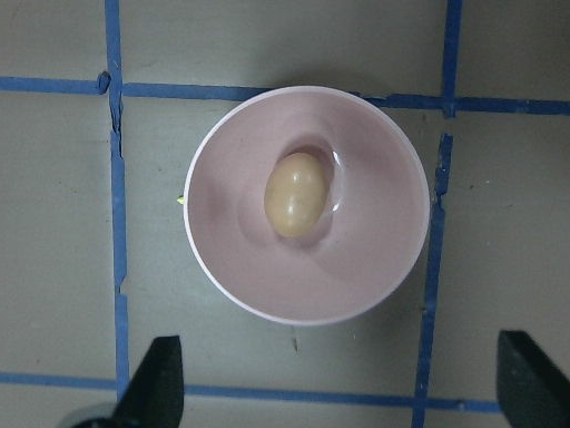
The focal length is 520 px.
[request] The pink bowl at column 323, row 276 remains still. In the picture, must the egg travel down or up to get to it?
[reply] down
[request] Answer right or left: which side of the gripper is the egg on in the image?
[reply] left
